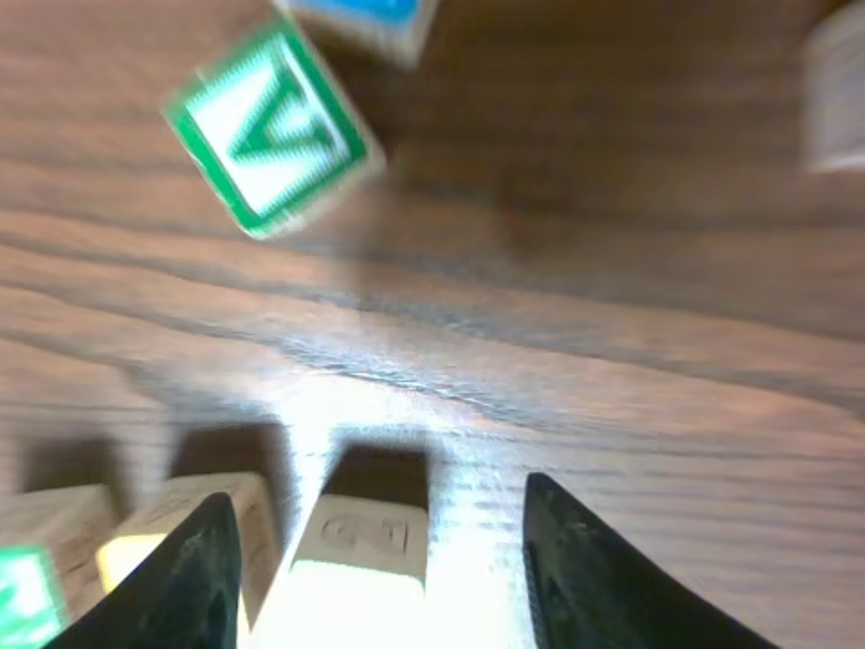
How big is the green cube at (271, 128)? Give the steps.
Real size: about 3.1 cm
Endpoints: (224, 64), (326, 204)
Apparent size = sqrt((326 - 224)^2 + (204 - 64)^2) = 173 px
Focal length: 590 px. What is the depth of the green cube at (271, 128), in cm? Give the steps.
Distance from the camera = focal length * real size / apparent size = 590 * 3.1 / 173 = 10.6 cm
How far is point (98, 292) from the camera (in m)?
0.153
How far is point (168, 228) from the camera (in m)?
0.147
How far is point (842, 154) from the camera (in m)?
0.115
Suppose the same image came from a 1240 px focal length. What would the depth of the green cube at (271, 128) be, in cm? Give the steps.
Distance from the camera = focal length * real size / apparent size = 1240 * 3.1 / 173 = 22.2 cm
